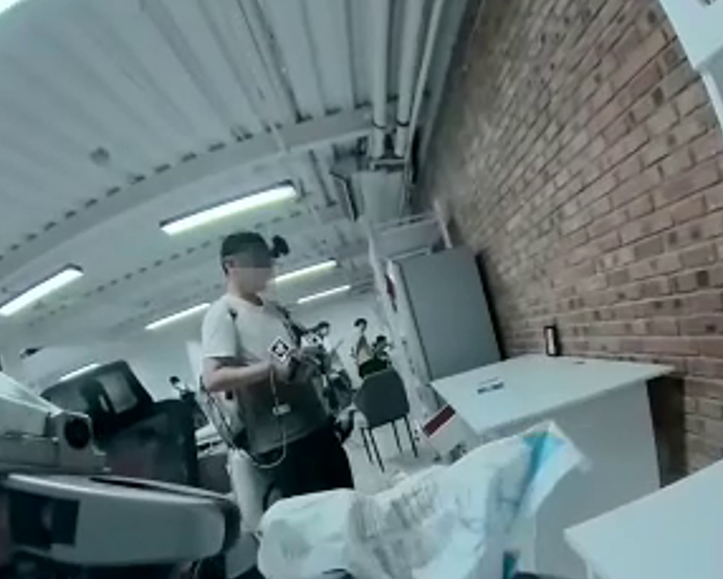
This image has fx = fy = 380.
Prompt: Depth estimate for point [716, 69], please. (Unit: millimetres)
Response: about 363 mm

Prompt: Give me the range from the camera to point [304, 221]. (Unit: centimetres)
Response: about 423.5 cm

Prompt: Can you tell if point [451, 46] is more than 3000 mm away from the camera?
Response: no

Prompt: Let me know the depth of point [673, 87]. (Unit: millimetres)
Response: about 710 mm

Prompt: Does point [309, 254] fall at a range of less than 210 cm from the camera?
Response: no

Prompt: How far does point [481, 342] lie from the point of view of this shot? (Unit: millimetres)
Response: about 2344 mm

